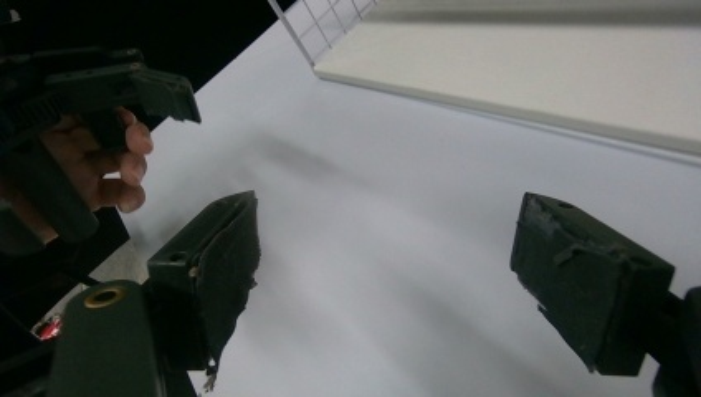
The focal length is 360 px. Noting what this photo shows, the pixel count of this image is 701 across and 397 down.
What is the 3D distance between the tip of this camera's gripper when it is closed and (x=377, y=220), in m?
0.120

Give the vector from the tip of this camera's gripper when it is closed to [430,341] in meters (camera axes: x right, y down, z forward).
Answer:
(0.030, 0.060, 0.060)

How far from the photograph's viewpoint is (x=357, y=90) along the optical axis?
332 mm

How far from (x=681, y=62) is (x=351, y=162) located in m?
0.198

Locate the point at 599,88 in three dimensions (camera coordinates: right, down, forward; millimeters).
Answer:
(139, -61, 197)

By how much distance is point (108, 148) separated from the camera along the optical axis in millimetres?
217

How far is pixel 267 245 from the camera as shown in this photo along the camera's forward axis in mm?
264

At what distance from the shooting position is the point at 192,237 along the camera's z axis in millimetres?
73

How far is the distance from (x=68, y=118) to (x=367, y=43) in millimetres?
251

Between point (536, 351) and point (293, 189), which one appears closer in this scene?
point (536, 351)

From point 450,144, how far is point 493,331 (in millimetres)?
125

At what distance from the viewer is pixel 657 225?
6.19 inches

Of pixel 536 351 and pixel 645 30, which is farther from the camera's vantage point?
pixel 645 30

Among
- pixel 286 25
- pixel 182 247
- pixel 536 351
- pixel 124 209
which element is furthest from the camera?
pixel 286 25

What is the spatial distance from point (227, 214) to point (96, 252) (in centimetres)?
153.0

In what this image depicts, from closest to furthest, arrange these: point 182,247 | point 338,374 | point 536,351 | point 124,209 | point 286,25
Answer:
point 182,247 → point 536,351 → point 338,374 → point 124,209 → point 286,25

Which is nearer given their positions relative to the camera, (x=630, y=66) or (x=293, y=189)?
(x=630, y=66)

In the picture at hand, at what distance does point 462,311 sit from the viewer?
174 millimetres

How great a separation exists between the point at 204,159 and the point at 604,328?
0.389 m

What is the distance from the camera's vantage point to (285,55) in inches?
18.05

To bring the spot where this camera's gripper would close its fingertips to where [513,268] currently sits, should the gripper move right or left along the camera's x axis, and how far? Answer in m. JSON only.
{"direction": "right", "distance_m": 0.038}

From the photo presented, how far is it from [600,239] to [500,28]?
24.8 cm

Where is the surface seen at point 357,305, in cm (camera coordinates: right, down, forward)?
(0.5, 5.9, 20.1)

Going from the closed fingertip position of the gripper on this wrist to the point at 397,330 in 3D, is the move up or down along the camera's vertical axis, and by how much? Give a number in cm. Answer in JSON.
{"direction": "down", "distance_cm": 5.8}

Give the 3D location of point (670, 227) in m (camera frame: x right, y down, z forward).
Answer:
(0.140, 0.012, 0.155)

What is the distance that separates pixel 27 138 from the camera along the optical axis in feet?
0.596

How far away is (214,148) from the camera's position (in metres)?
0.396
